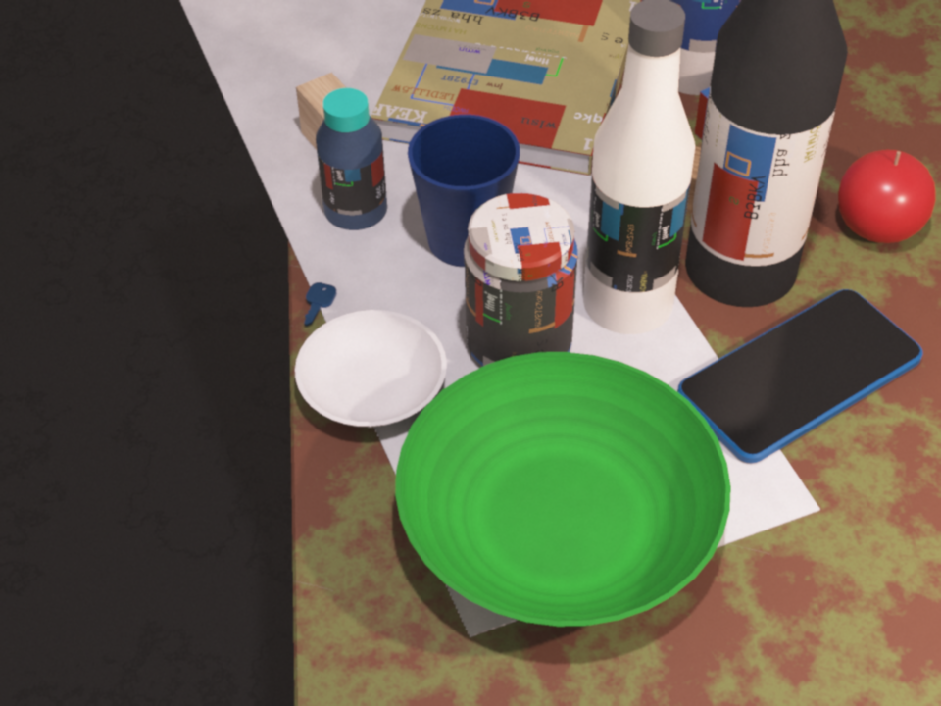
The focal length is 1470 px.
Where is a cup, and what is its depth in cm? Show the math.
Location: (460, 164)
Edges: (419, 200), (515, 177)
Span in pixels = √((515 - 419)² + (200 - 177)²) = 99 px
True span ≈ 6.5 cm
Distance = focal length × true span / span in pixels = 1470 × 6.5 / 99 = 96.5 cm
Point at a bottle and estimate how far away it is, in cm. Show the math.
Location: (351, 162)
Edges: (317, 162), (384, 155)
Span in pixels = √((384 - 317)² + (162 - 155)²) = 67 px
True span ≈ 4.5 cm
Distance = focal length × true span / span in pixels = 1470 × 4.5 / 67 = 98.7 cm
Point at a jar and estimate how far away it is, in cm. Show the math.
Location: (520, 277)
Edges: (519, 193), (523, 354)
Span in pixels = √((523 - 519)² + (354 - 193)²) = 161 px
True span ≈ 9.9 cm
Distance = focal length × true span / span in pixels = 1470 × 9.9 / 161 = 90.4 cm
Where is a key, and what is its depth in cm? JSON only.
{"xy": [319, 299], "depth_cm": 97.9}
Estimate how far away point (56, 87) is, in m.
2.245
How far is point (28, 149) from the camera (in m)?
2.153
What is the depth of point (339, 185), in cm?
99.5
